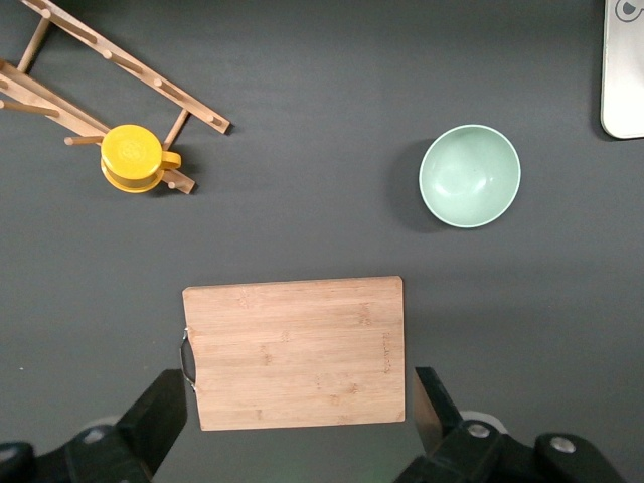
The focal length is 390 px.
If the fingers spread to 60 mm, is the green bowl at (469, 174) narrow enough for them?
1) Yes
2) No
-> 2
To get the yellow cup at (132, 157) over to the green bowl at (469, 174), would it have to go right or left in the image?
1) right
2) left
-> 1
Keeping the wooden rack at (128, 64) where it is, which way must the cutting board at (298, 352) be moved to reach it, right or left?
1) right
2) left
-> 2
